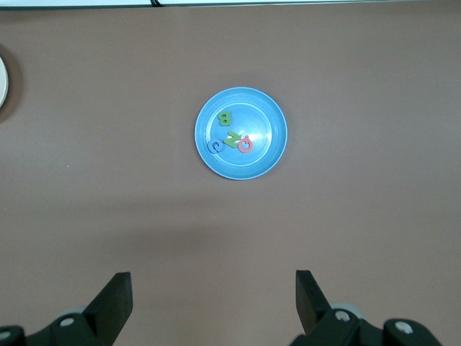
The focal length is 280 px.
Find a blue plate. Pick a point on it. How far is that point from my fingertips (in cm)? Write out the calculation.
Where the fingertips would meet: pixel (213, 275), depth: about 16.4 cm
Blue plate: pixel (240, 125), depth: about 61.4 cm
Forward = object depth - fingertip depth = 61.4 - 16.4 = 45.0 cm
Right of the fingertips: about 3.0 cm
Down from the fingertips: about -16.6 cm
Total distance = sqrt(forward^2 + right^2 + down^2) = sqrt(45.0^2 + 3.0^2 + (-16.6)^2) = 48.1 cm
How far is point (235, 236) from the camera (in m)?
0.630
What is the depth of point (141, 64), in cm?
61.3
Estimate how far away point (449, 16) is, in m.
0.614
